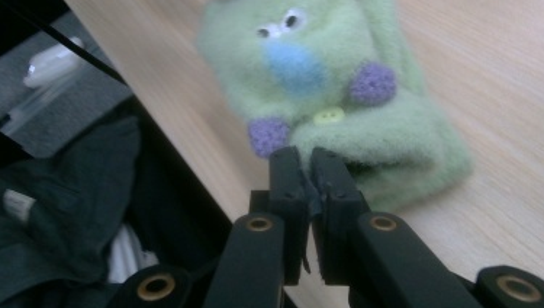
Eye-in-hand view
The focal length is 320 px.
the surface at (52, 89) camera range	1.12m
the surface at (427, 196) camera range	0.13m
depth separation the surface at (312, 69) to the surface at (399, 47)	0.04m
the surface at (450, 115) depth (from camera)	0.15m
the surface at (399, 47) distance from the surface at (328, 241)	0.10m
